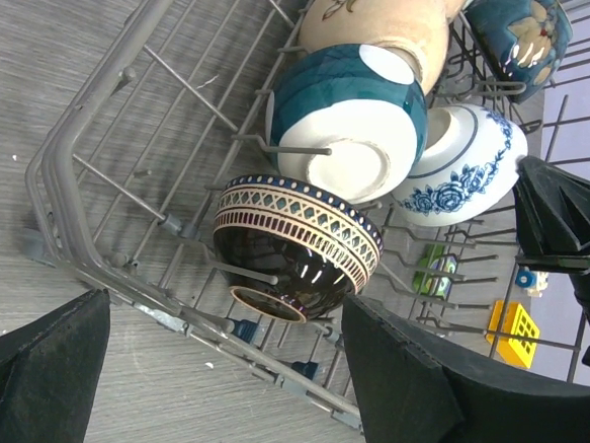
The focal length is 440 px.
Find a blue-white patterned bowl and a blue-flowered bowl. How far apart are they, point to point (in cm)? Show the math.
Blue-white patterned bowl: at (462, 176), depth ~ 33.3 cm
Blue-flowered bowl: at (522, 27), depth ~ 40.8 cm
Difference in the image plane ~ 18.1 cm
Depth difference = 40.8 - 33.3 = 7.5 cm
Straight-line distance = sqrt(difference in the image plane**2 + depth difference**2) = sqrt(18.1**2 + 7.5**2) = 19.6 cm
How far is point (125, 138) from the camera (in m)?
0.310
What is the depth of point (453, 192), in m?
0.340
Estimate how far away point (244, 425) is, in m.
0.383
